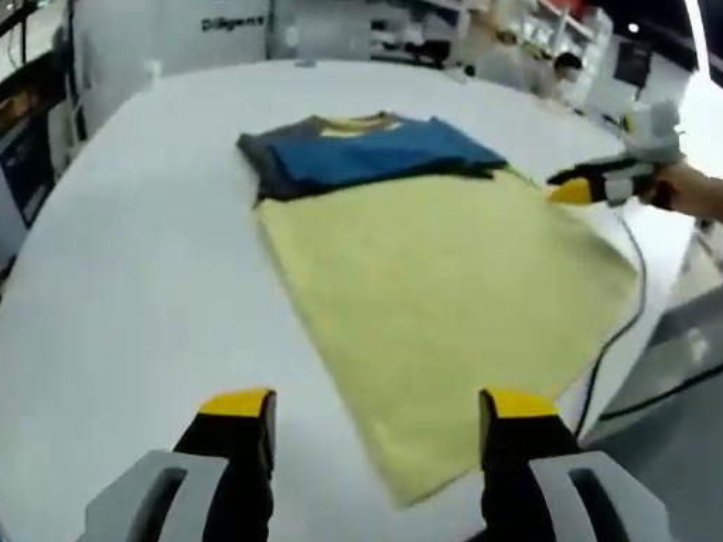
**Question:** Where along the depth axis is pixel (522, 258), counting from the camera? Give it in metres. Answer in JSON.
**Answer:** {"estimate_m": 0.253}

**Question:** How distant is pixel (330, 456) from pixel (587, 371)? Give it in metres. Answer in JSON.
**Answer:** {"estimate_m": 0.195}

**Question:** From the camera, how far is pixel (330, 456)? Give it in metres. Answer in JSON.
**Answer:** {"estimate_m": 0.131}

